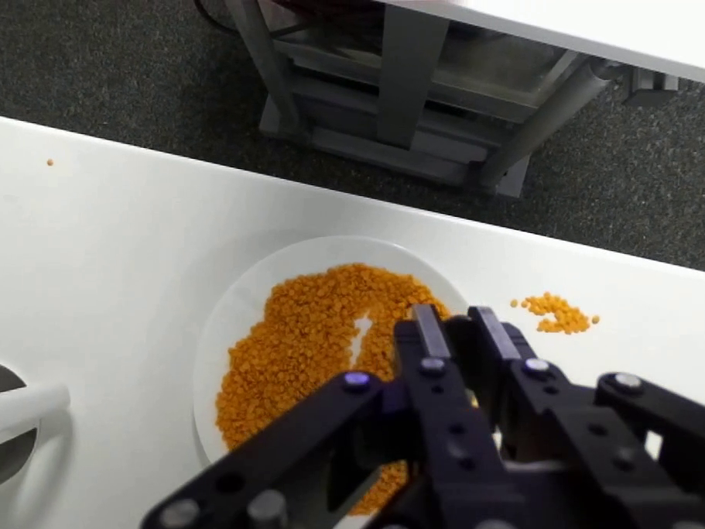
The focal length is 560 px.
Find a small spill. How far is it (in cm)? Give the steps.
Location: (559, 314)
Endpoints: (545, 331), (561, 297)
Apparent size = sqrt((561 - 545)**2 + (331 - 297)**2) = 38 px
Physical size ~ 2.4 cm
Depth = focal length * physical size / apparent size = 560 * 2.4 / 38 = 35.4 cm
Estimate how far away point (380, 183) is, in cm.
124.0
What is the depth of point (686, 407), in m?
0.115
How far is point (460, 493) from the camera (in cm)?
8.2
